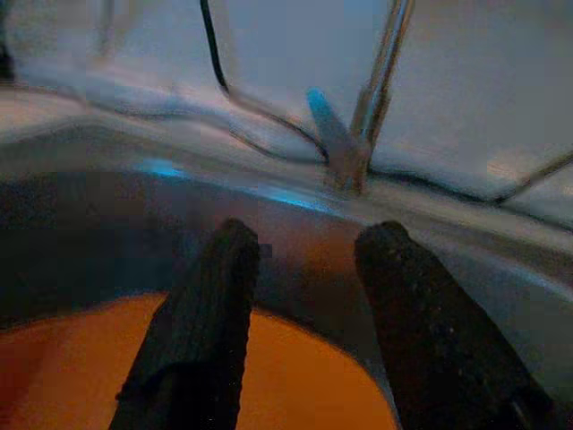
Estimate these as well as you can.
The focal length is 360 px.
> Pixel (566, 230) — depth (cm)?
Roughly 35.0 cm.
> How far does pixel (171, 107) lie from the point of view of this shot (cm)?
Close to 39.1 cm.
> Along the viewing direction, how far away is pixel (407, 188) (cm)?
Around 36.0 cm.
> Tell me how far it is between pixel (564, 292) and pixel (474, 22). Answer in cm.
Roughly 22.7 cm.
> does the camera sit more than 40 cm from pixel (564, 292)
no
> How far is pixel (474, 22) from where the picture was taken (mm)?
Depth: 299 mm.
